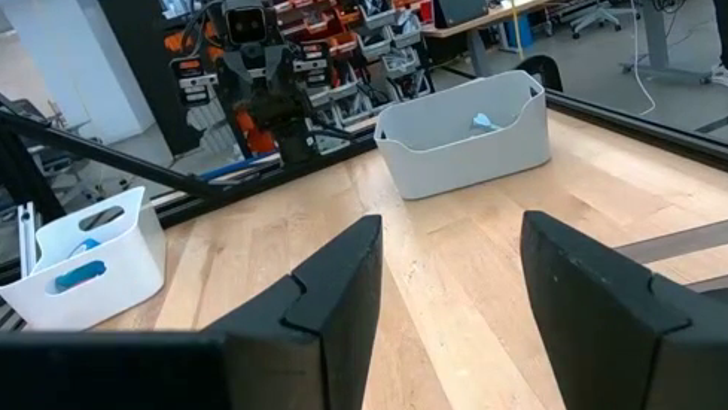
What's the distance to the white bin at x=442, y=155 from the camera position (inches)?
Depth: 20.6 in.

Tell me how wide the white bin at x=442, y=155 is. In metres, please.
The white bin at x=442, y=155: about 0.181 m.

